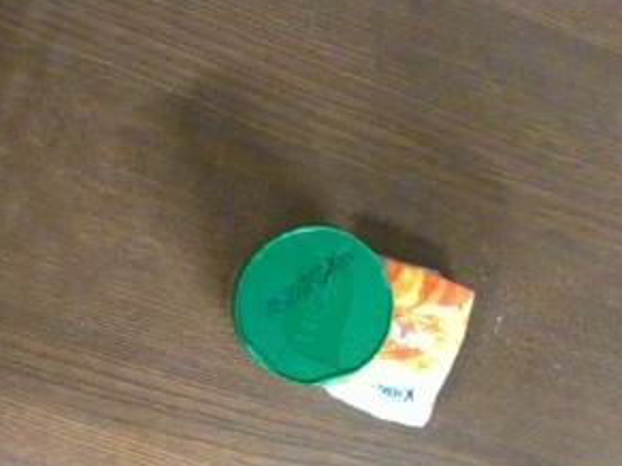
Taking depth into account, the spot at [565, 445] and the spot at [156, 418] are 22.2 cm apart.
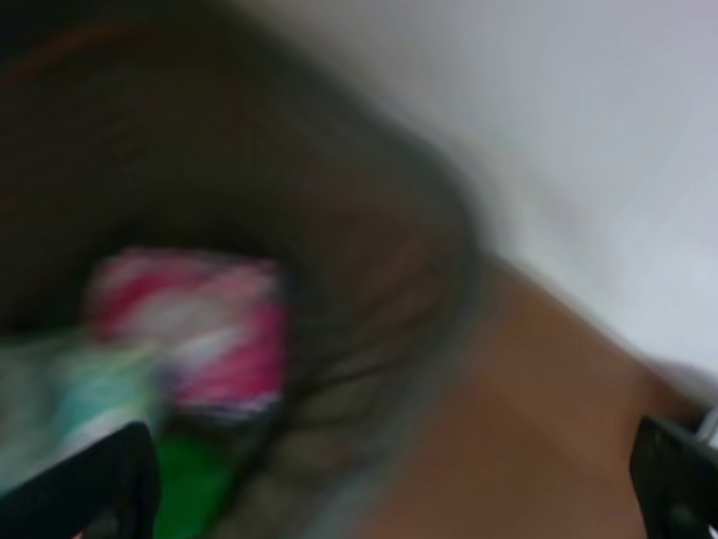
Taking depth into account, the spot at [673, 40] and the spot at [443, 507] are 44.2 cm apart.
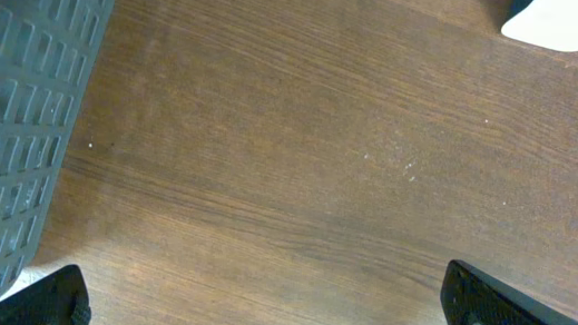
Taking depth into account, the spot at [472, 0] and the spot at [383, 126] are 16.2 cm apart.
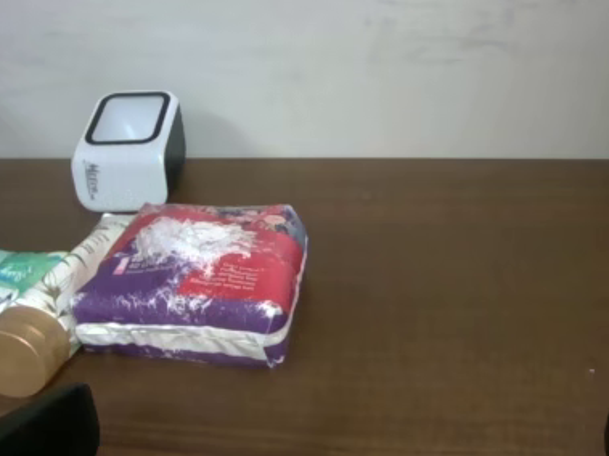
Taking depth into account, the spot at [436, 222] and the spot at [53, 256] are 32.4 cm apart.
